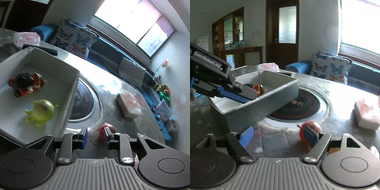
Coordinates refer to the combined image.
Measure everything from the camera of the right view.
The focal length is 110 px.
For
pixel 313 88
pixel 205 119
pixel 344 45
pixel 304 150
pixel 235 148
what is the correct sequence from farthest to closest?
pixel 344 45 → pixel 313 88 → pixel 205 119 → pixel 304 150 → pixel 235 148

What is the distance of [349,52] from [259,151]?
2592 millimetres

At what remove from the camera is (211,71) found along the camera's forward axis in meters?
0.090

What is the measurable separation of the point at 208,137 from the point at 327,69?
66.62 inches

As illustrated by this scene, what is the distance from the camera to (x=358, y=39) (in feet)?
6.209

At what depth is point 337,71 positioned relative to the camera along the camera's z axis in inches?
58.06

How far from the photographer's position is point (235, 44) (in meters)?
2.446

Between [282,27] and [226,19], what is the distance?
2363 millimetres

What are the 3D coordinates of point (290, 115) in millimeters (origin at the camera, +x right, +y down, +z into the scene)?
(16, 60, 322)

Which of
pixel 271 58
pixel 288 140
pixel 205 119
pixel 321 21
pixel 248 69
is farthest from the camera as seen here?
pixel 271 58

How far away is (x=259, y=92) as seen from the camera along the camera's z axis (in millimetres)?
365

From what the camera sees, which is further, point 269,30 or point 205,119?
point 269,30

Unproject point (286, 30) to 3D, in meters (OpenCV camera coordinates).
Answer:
(0.064, -1.585, 2.339)

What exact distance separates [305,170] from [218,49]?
4.636 metres

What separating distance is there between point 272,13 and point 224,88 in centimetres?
284.2

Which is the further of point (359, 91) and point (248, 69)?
point (248, 69)

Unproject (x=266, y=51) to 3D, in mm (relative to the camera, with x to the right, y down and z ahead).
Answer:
(-443, -1053, 2483)

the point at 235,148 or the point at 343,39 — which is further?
the point at 343,39

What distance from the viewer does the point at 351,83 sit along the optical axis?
5.019ft

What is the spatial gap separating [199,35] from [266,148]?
488.5cm

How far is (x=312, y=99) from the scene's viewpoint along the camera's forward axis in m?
0.412

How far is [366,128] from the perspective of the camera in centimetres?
25.4

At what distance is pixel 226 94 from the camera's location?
168 mm
